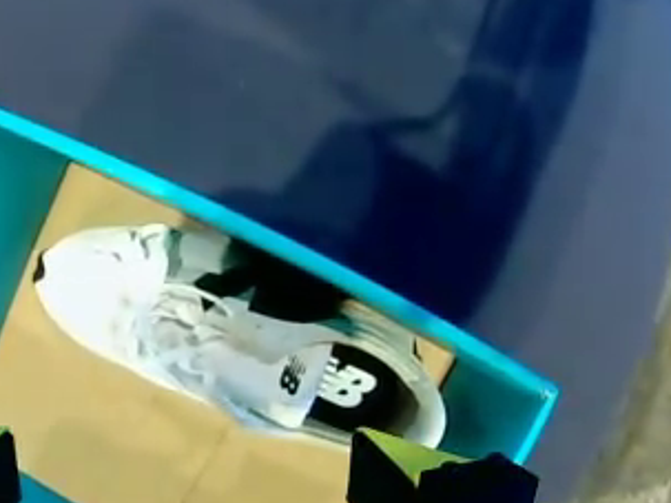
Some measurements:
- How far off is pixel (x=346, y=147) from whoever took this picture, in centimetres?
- It's 37.0 centimetres away.
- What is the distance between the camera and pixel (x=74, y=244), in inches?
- Maybe 10.9 inches.
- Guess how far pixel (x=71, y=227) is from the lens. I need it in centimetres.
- I'd estimate 32.7 centimetres.
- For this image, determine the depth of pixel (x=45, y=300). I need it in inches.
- Around 10.7 inches.
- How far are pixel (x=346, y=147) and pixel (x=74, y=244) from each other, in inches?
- Looks like 8.7 inches.
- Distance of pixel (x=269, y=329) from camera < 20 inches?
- yes
